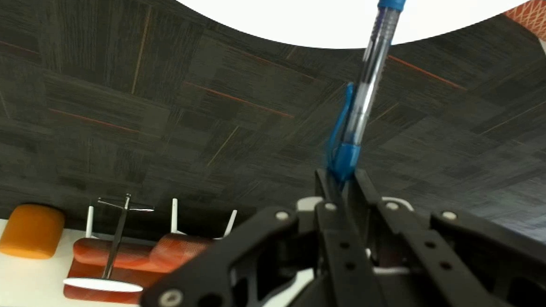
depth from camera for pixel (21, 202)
approximately 3.64 meters
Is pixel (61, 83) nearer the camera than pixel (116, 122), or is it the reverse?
pixel (61, 83)
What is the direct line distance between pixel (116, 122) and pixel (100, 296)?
approximately 2.72 meters
